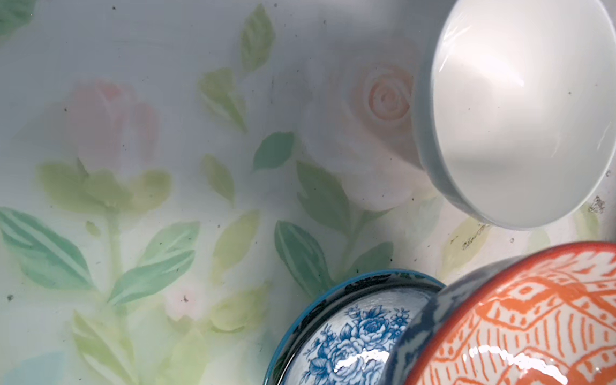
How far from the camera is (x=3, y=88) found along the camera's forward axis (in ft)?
0.646

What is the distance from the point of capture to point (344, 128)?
0.719 ft

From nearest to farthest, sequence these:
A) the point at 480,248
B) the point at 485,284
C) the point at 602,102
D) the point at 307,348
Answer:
the point at 485,284 < the point at 307,348 < the point at 602,102 < the point at 480,248

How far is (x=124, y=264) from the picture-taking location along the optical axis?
0.205 metres

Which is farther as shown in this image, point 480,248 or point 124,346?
point 480,248

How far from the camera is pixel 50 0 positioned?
19.9 centimetres

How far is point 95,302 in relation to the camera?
20.4 centimetres

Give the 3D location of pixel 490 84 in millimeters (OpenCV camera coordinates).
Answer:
(116, -63, 220)

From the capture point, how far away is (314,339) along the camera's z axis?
15.7 cm

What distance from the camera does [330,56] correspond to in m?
0.217

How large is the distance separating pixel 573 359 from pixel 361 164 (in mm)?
146

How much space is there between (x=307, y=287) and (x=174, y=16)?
149 millimetres

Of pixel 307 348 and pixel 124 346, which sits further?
pixel 124 346

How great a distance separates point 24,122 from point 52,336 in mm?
97

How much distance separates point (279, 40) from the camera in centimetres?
21.3

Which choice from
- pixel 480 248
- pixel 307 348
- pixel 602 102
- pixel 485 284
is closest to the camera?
pixel 485 284

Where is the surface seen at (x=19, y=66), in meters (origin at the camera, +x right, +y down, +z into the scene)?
(-0.125, -0.051, 0.198)

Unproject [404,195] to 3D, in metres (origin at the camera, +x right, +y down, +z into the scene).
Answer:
(0.063, 0.002, 0.226)

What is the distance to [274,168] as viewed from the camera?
214mm

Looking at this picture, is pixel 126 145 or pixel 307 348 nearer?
pixel 307 348

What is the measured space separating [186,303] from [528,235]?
0.233m

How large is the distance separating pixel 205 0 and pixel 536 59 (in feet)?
0.601

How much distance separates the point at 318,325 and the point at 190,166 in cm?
10.6
